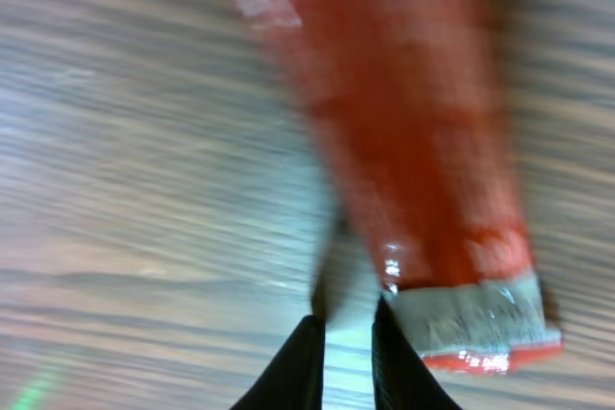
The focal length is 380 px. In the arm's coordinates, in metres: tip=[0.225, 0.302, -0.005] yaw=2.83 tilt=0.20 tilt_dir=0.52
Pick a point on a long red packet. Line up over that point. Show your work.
Long red packet: at (382, 46)
Going straight down, the gripper lands at: (352, 322)
Offset right in the image ≈ 0.004 m
Offset up in the image ≈ 0.068 m
Image right, in the arm's axes = (cos(yaw), sin(yaw)) = (cos(2.83), sin(2.83)) = (-0.952, 0.307)
Image up, in the arm's axes = (-sin(yaw), cos(yaw)) = (-0.307, -0.952)
Move = offset right × image right + offset up × image up = 0.004 × (-0.952, 0.307) + 0.068 × (-0.307, -0.952) = (-0.025, -0.064) m
Target = tip + move = (0.225, 0.302) + (-0.025, -0.064) = (0.200, 0.238) m
Length of the move = √((-0.025)² + (-0.064)²) = 0.069 m
Already lined up (within 0.02 m)? 0.069 ≥ 0.02, so no
